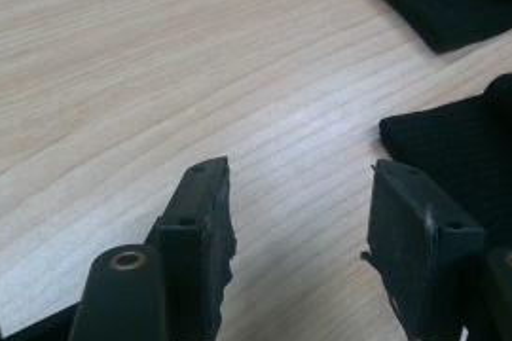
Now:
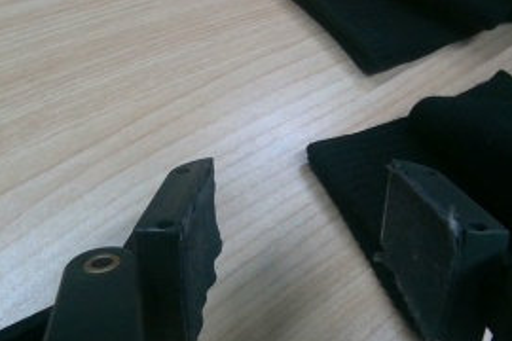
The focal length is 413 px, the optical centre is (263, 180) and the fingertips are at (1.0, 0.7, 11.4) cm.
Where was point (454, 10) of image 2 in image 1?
out of view
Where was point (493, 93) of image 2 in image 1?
out of view
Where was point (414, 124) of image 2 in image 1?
[489, 101]
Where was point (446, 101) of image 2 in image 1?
out of view
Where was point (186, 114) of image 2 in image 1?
[259, 89]
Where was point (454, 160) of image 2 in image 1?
out of view
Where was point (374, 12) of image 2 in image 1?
out of view
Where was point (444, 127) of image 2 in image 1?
out of view
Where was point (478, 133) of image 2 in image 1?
out of view
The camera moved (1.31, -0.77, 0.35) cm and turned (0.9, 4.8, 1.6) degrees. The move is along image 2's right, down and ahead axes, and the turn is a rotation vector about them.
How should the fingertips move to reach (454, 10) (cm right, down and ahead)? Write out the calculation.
Same point in image 1: out of view, so can't triangulate
Estimated depth: about 18.7 cm
Right of the camera = (x - centre x) * depth / focal length = (454 - 263) * 18.7 / 413 = 8.6 cm
Down from the camera = (y - centre y) * depth / focal length = (10 - 180) * 18.7 / 413 = -7.7 cm
Offset = (right, down, depth) - fingertips = (8.6, -7.7, 18.7) - (1.0, 0.7, 11.4) = (7.6, -8.4, 7.3) cm
Is that point where the fingertips would close? no
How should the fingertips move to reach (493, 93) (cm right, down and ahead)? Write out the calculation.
Same point in image 1: out of view, so can't triangulate
Estimated depth: about 17.8 cm
Right of the camera = (x - centre x) * depth / focal length = (493 - 263) * 17.8 / 413 = 9.9 cm
Down from the camera = (y - centre y) * depth / focal length = (93 - 180) * 17.8 / 413 = -3.7 cm
Offset = (right, down, depth) - fingertips = (9.9, -3.7, 17.8) - (1.0, 0.7, 11.4) = (8.9, -4.4, 6.4) cm
Is that point where the fingertips would close? no
